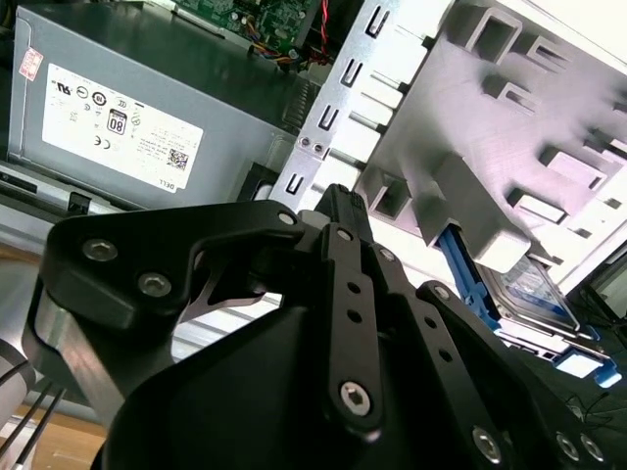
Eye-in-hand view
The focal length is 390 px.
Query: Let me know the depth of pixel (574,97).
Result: From where the picture was taken, pixel (574,97) is about 32.8 cm away.
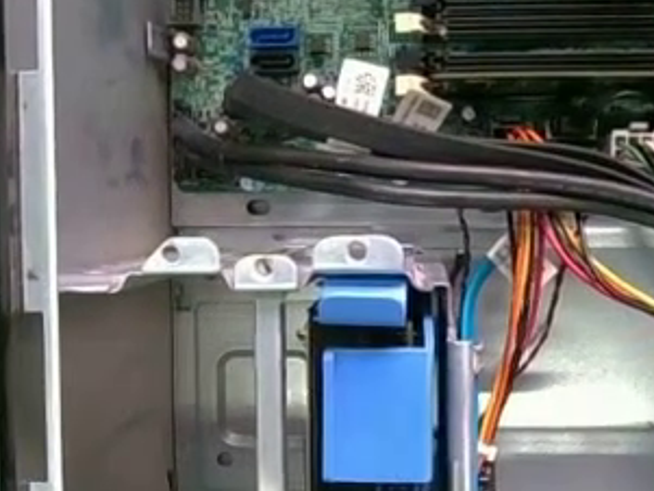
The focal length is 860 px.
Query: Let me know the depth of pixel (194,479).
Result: From where the picture was taken, pixel (194,479) is about 32.9 cm away.
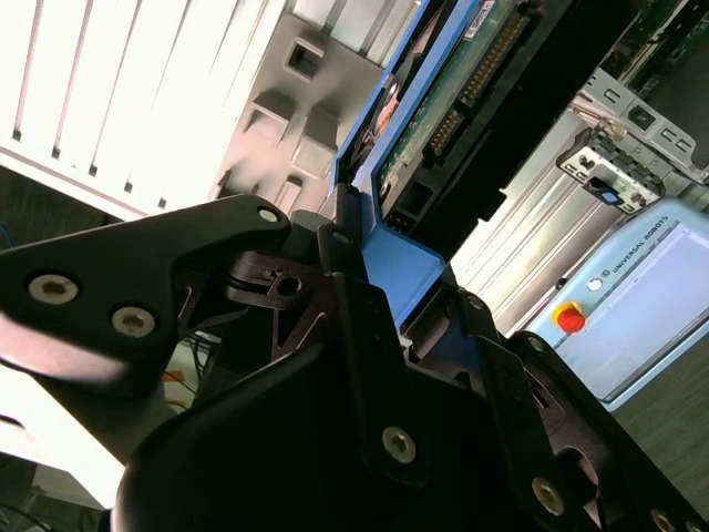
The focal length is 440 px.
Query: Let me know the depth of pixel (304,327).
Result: From where the picture was taken, pixel (304,327) is about 10.3 cm away.
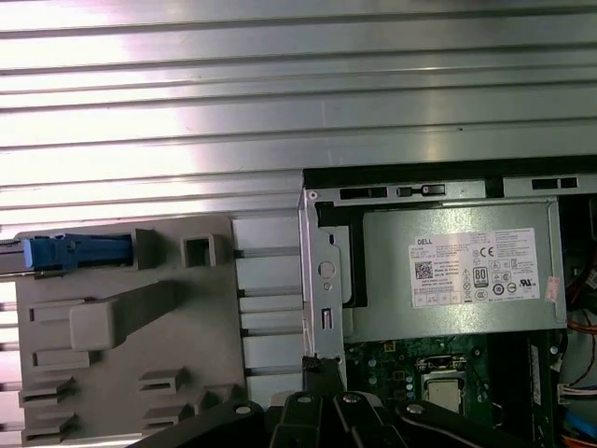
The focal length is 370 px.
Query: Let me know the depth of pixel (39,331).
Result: From where the picture was taken, pixel (39,331) is about 36.0 cm away.
